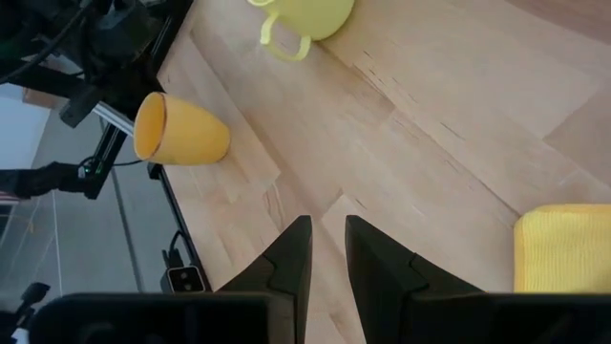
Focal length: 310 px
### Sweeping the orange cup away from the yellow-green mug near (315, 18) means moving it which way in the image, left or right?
left

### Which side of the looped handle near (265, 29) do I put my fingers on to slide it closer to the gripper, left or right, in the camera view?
left

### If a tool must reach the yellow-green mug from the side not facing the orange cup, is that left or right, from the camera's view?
right

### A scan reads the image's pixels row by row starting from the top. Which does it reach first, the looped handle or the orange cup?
the looped handle

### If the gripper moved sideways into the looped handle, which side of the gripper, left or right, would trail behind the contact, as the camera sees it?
right

